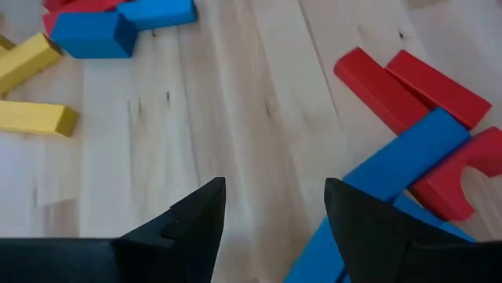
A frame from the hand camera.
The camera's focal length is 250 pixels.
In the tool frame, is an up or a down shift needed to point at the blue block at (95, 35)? up
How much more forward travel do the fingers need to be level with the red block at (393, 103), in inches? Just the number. 4
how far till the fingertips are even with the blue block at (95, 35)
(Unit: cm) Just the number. 14
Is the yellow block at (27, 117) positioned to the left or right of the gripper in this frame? left
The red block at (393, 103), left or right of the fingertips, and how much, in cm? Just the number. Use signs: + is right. 9
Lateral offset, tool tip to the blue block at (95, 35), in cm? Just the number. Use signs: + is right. -15
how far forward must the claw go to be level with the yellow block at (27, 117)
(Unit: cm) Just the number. 11
